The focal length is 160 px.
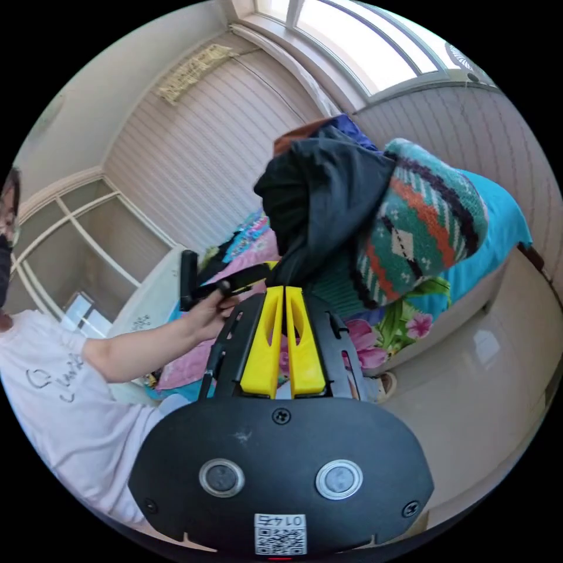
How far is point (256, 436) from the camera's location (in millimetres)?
38

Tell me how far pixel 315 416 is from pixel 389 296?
11.12 inches

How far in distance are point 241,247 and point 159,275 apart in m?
1.329

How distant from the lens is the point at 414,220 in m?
0.192

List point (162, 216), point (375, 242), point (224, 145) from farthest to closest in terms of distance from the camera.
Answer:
point (162, 216) → point (224, 145) → point (375, 242)

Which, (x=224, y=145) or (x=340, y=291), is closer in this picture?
(x=340, y=291)

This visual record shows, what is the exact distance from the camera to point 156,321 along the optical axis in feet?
4.794

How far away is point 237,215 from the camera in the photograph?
2097 mm

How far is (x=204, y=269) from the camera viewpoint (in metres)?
1.604

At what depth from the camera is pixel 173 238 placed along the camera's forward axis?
2275mm

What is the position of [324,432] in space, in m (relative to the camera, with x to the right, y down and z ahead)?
(0.013, 0.045, 0.038)

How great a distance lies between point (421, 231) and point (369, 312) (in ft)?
0.619

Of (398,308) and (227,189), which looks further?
(227,189)

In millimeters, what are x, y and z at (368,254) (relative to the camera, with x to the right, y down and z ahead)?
(151, -59, 262)

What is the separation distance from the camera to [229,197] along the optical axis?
1932mm

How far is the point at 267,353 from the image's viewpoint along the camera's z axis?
0.234 ft

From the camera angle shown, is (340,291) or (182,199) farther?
(182,199)

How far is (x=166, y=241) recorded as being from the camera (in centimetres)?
220.1

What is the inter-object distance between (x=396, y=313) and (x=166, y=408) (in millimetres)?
943

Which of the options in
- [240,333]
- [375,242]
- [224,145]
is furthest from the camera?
[224,145]

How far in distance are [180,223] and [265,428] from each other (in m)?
2.778

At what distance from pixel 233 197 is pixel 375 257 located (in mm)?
2184

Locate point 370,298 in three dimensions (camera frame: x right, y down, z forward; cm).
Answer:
(16.2, 1.9, 27.6)
